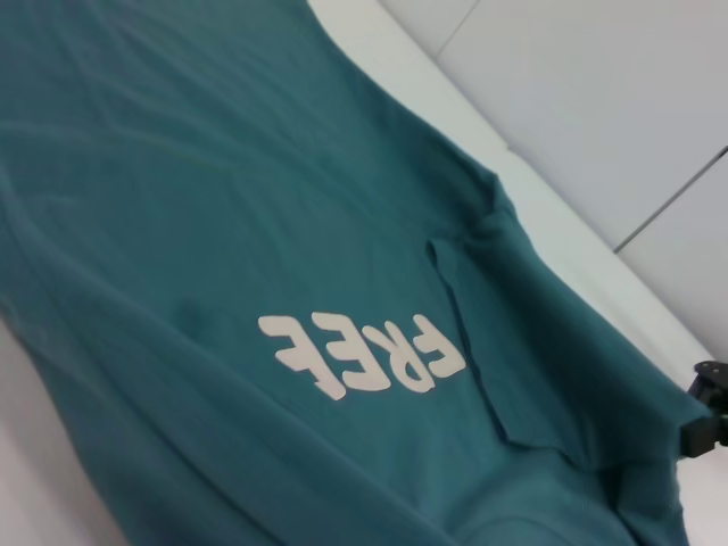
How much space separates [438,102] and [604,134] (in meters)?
0.21

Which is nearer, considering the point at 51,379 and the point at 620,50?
the point at 51,379

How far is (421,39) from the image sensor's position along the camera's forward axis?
104.2 cm

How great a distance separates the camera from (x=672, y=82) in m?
0.83

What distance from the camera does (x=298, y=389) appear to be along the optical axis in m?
0.34

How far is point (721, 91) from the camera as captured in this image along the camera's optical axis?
0.80 m

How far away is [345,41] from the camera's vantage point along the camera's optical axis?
818mm

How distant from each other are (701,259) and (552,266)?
0.26 m

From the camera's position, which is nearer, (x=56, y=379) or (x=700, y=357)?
(x=56, y=379)

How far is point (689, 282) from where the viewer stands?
2.744ft

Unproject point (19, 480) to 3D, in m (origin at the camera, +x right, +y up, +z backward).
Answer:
(-0.106, -0.064, -0.220)

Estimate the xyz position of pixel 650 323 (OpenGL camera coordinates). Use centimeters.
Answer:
(31.4, -4.9, -74.9)

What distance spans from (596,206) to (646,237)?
0.07 meters

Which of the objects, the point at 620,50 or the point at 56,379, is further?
the point at 620,50

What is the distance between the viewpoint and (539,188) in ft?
2.89

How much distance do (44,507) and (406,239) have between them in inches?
13.33

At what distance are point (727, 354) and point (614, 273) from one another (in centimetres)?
16.4

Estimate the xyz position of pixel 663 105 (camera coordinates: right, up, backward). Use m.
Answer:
(0.369, 0.208, -0.842)

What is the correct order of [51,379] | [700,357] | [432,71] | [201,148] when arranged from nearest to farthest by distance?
[51,379]
[201,148]
[700,357]
[432,71]

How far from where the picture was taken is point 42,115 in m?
0.37

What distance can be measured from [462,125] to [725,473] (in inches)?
19.35

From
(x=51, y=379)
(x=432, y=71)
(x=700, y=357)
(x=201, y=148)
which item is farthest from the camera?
(x=432, y=71)

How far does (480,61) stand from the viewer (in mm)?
986
